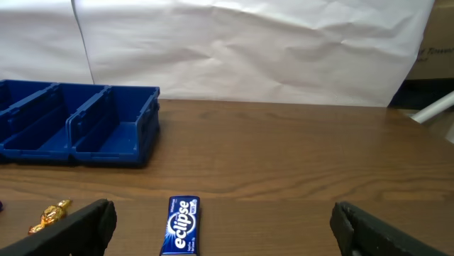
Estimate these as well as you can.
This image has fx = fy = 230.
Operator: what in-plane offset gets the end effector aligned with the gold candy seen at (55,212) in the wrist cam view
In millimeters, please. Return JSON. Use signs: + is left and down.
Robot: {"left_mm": 205, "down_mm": 142}
